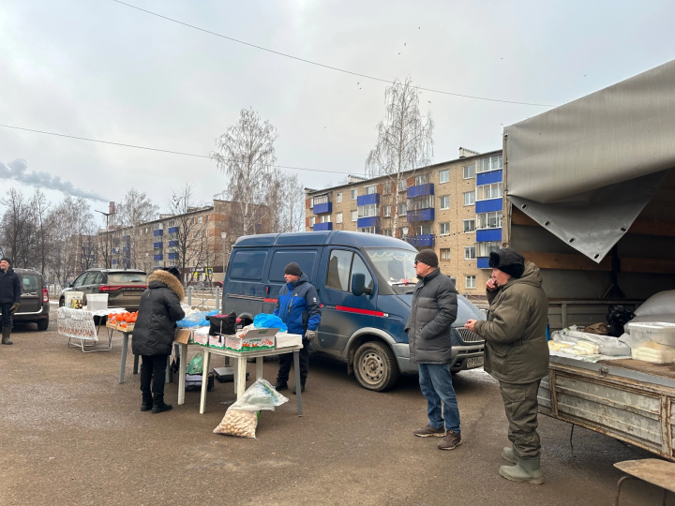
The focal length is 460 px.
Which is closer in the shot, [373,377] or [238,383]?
[238,383]

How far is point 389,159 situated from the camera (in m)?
30.9

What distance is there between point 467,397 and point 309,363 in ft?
10.6

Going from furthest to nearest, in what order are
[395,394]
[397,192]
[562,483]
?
[397,192] → [395,394] → [562,483]

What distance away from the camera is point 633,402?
329 cm

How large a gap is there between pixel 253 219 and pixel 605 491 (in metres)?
31.4

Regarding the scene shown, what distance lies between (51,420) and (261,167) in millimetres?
28357

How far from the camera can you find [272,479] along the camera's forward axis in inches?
147

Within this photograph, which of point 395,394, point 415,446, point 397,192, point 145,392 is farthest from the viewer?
point 397,192

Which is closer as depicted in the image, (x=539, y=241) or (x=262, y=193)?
(x=539, y=241)

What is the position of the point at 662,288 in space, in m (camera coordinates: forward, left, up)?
(6.01, -4.29, -0.46)

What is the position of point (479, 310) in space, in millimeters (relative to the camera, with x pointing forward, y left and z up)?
(7297, -2277, -924)

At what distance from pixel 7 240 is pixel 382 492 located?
28703 mm

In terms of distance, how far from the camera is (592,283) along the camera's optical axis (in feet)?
18.1

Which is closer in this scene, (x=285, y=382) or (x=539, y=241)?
(x=539, y=241)

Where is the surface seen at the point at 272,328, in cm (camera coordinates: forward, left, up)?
(517, 74, -86)

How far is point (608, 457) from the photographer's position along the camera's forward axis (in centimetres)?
434

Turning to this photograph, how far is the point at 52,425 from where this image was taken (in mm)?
4906

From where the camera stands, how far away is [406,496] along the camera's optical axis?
3.51 m

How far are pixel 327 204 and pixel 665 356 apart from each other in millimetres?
53142

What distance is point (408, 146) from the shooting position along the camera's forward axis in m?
30.1

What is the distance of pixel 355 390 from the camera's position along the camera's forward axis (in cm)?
669

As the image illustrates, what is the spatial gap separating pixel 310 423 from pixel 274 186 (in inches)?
1335
